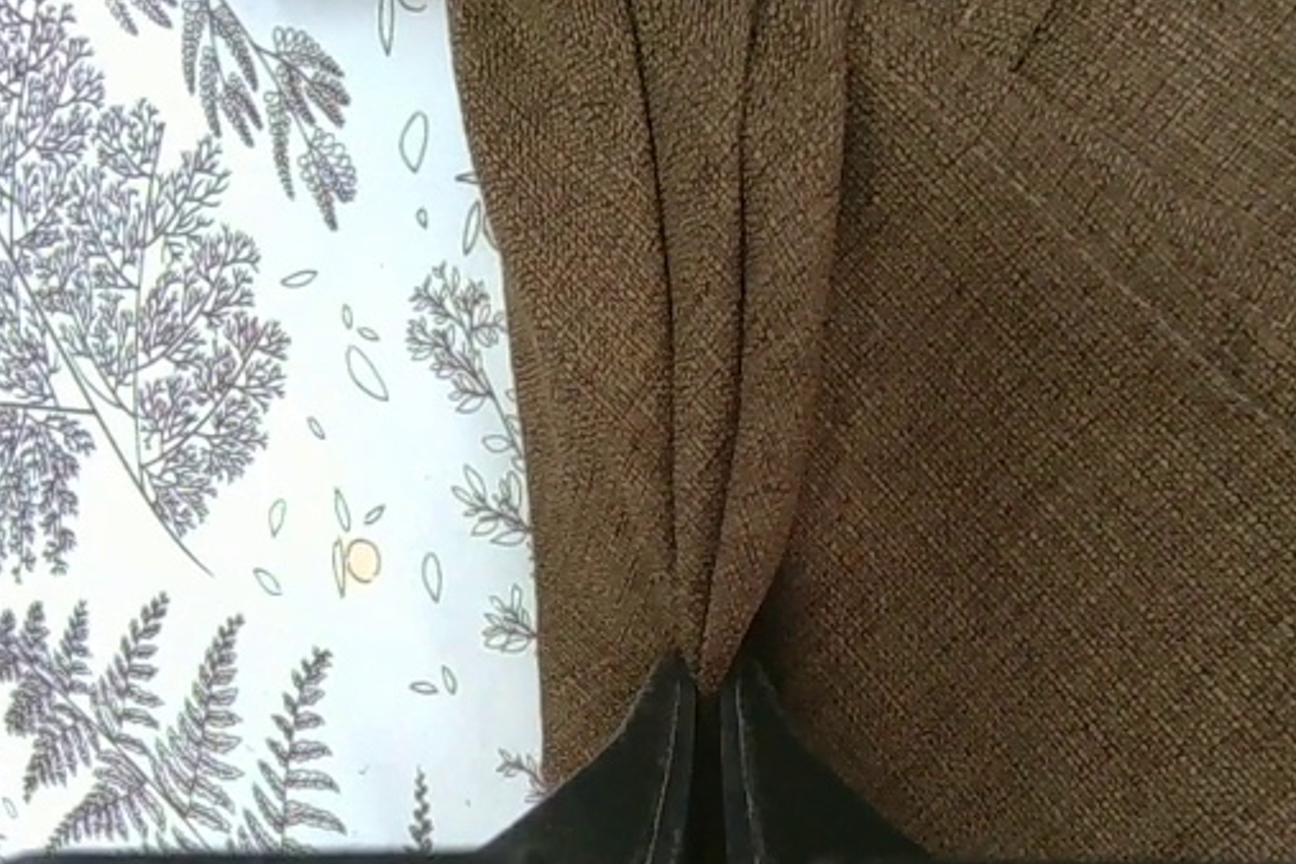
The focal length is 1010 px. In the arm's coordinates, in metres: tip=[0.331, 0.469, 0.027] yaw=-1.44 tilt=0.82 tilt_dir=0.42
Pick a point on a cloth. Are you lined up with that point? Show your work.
Cloth: pixel (1023, 318)
Spot straight below the gripper: (721, 676)
Offset right in the picture ~ 0.043 m
Offset up in the picture ~ 0.052 m
Picture right, in the arm's axes = (cos(yaw), sin(yaw)) = (cos(-1.44), sin(-1.44)) = (0.130, -0.991)
Picture up, in the arm's axes = (-sin(yaw), cos(yaw)) = (0.991, 0.130)
Move = offset right * picture right + offset up * picture up = 0.043 * (0.130, -0.991) + 0.052 * (0.991, 0.130) = (0.057, -0.036) m
New position = tip + move = (0.331, 0.469) + (0.057, -0.036) = (0.388, 0.433) m
Length of the move = sqrt(0.057**2 + (-0.036)**2) = 0.067 m
Lined up (within 0.02 m)? 0.067 >= 0.02, so no
